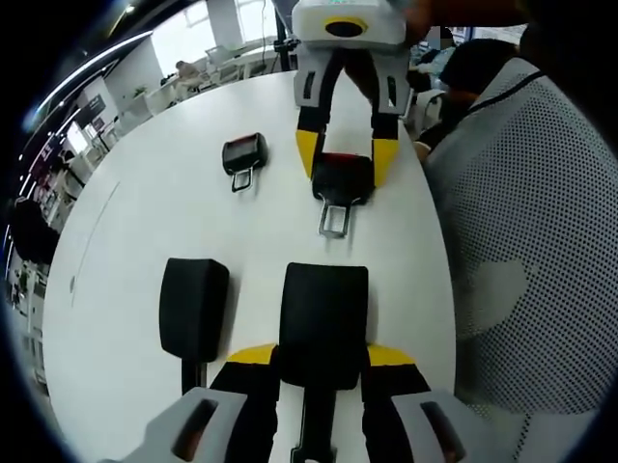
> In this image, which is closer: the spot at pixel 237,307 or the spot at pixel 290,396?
the spot at pixel 290,396
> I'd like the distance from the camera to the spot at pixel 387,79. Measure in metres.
0.120 meters
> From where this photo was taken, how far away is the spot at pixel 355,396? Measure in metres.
0.113 meters
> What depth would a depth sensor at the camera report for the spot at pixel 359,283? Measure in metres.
0.112 meters
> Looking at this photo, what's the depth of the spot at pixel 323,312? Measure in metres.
0.106 meters
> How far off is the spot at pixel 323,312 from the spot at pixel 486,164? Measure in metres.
0.183 meters
